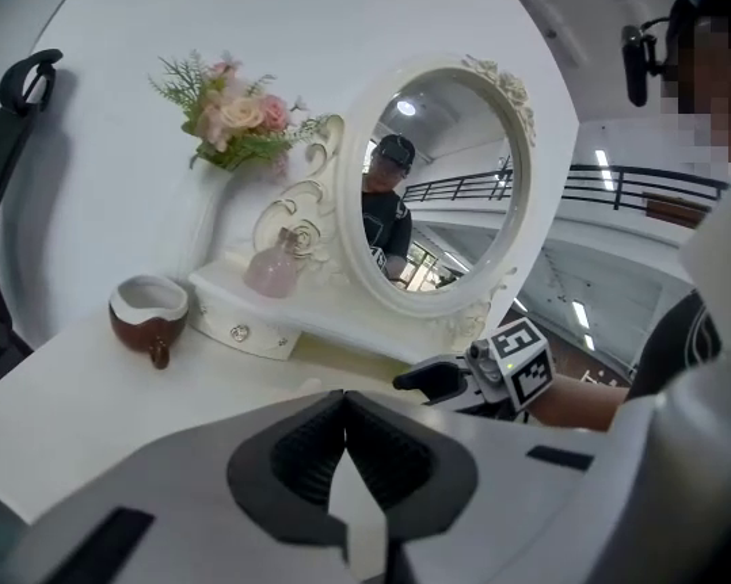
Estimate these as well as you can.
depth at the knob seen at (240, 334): 26.5 cm
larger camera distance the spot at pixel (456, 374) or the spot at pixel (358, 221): the spot at pixel (358, 221)
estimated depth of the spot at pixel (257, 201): 31.4 cm
